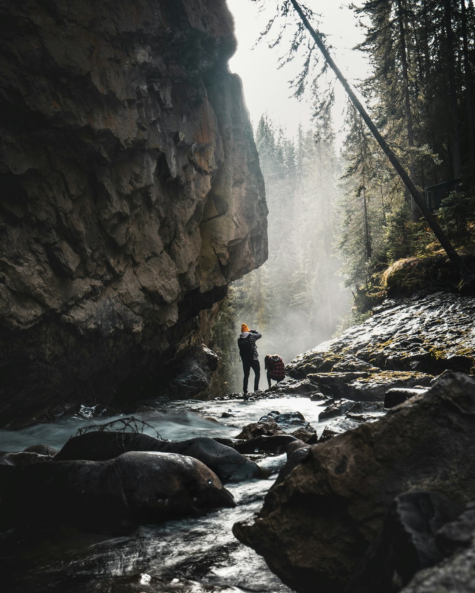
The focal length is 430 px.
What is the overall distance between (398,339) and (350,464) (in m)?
11.4

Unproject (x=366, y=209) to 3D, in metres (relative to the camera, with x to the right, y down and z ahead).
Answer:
(8.25, -5.58, 27.27)

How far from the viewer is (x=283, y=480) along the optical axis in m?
2.74

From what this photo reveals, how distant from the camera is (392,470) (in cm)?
226

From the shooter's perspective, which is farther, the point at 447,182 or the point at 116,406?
the point at 447,182

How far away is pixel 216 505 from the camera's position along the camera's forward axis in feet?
13.5

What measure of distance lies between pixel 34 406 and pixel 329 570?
8.25 metres

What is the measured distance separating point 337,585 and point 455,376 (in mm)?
1301

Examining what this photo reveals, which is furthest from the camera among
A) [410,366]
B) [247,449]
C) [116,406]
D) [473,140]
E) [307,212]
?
[307,212]

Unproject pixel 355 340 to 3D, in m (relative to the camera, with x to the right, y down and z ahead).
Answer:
(4.00, 1.48, 14.45)

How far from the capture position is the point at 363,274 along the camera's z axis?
26.4 meters

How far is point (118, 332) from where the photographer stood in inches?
403

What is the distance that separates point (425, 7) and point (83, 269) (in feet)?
77.9

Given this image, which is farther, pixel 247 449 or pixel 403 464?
pixel 247 449

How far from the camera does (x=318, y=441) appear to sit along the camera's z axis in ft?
20.4

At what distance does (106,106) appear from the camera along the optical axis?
342 inches

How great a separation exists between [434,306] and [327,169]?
50117mm

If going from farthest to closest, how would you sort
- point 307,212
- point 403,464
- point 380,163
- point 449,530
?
point 307,212 → point 380,163 → point 403,464 → point 449,530

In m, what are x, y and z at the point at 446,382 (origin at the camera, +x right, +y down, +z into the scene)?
(1.20, 0.49, 2.44)

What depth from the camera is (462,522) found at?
1.45 metres

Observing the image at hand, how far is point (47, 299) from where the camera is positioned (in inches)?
313

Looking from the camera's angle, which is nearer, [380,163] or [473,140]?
[380,163]

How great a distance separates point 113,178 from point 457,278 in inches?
437
